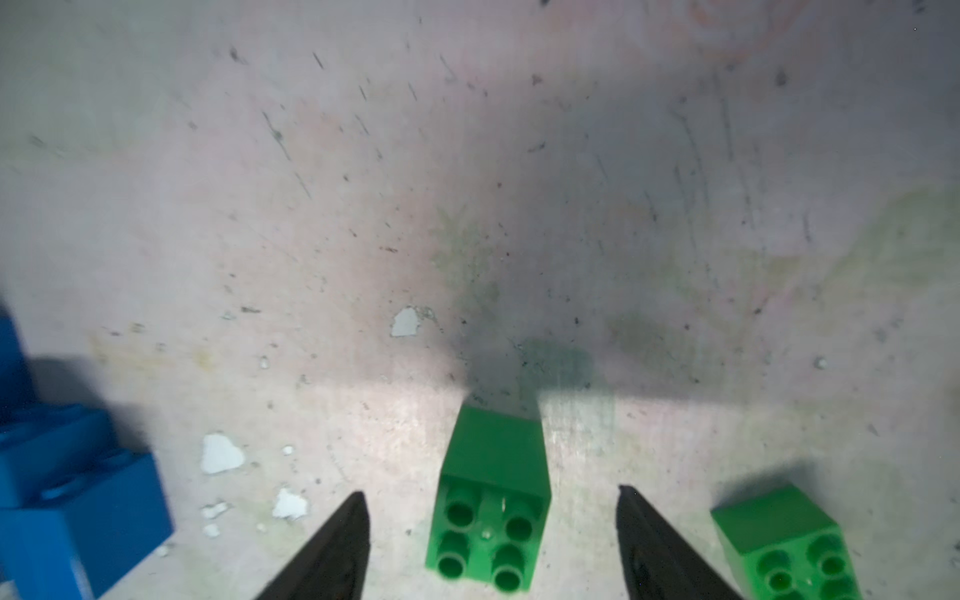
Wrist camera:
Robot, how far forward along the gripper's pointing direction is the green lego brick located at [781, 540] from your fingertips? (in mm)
6 mm
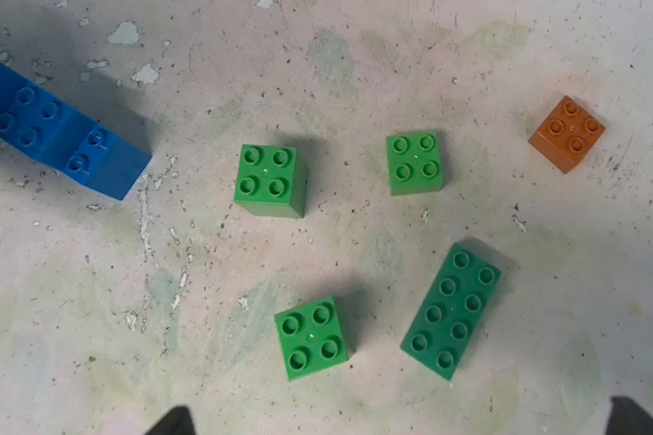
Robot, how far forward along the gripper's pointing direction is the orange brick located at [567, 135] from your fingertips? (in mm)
195 mm
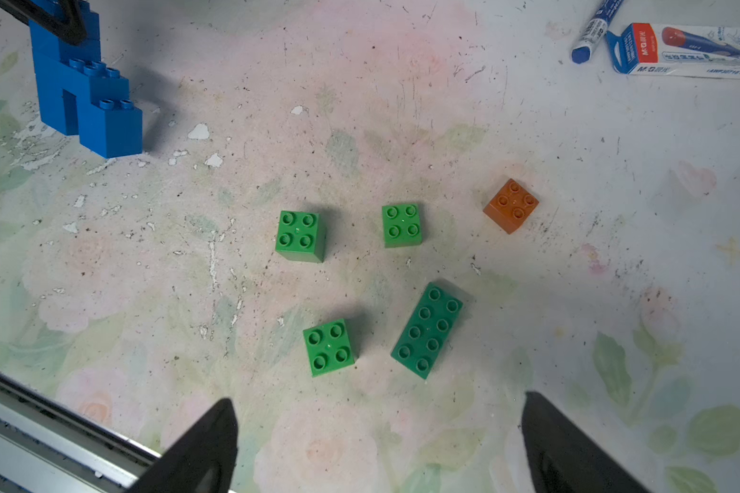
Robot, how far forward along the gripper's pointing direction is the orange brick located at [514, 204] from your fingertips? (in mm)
191 mm
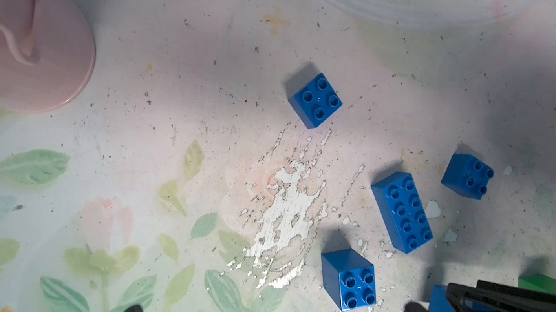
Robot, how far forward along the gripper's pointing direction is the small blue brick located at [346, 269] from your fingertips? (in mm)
91 mm
